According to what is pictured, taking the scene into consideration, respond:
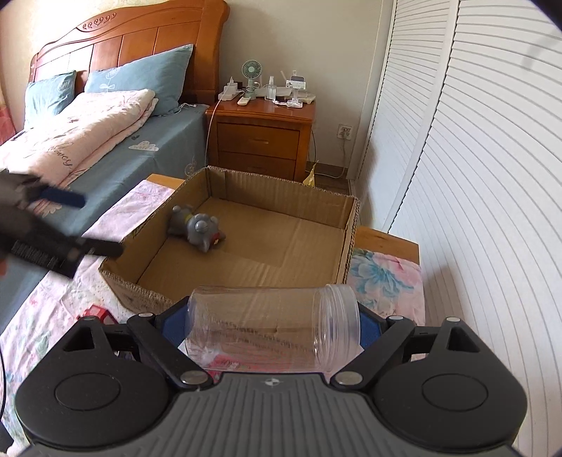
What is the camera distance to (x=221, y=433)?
39 mm

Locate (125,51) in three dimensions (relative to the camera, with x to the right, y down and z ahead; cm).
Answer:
(-83.4, -107.8, 102.0)

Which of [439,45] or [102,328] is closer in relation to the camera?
[102,328]

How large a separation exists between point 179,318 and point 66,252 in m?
0.101

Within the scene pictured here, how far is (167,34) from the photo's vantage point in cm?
97.2

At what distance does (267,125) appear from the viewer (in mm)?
1051

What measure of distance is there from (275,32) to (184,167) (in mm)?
873

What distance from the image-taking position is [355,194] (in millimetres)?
1469

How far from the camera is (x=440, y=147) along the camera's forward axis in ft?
1.602

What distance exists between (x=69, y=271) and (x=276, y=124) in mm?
1059

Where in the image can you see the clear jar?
(274,327)

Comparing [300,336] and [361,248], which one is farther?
[361,248]

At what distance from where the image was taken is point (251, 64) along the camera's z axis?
1053mm

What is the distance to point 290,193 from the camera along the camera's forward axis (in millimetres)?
394

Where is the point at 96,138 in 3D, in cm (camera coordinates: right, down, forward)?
(-62.6, -36.4, 72.5)

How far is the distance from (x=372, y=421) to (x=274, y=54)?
150.4 cm

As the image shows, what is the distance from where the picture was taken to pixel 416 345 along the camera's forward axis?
0.079 metres

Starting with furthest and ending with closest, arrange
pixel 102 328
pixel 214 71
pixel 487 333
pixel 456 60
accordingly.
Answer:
pixel 214 71, pixel 456 60, pixel 487 333, pixel 102 328
